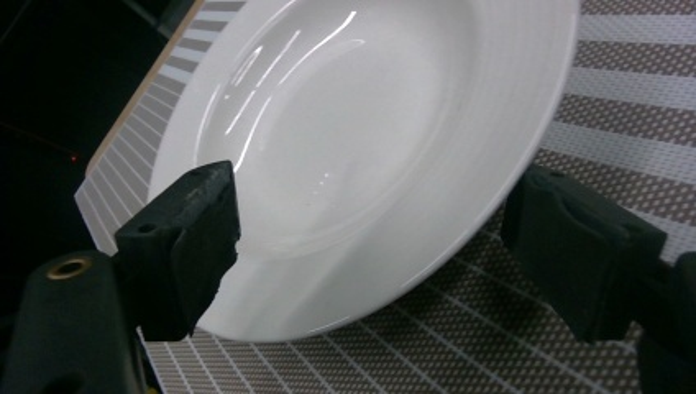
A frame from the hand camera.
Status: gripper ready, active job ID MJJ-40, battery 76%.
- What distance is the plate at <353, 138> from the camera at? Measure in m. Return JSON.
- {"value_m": 0.166}
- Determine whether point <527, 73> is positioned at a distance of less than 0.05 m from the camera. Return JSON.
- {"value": false}
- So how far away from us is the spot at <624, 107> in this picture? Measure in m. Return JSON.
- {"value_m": 0.111}
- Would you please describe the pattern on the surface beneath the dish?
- It has light stripes alternating with darker, finely dotted or woven-looking bands.
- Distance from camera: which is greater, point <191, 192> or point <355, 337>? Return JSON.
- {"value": "point <355, 337>"}
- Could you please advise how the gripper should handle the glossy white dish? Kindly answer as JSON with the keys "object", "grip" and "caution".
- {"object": "glossy white dish", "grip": "hold it gently but securely by the rim", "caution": "avoid squeezing hard or dropping it, as it may chip or break"}
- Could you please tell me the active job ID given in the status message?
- The job ID is MJJ-40.
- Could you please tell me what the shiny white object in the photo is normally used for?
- It is normally used for serving and eating food.
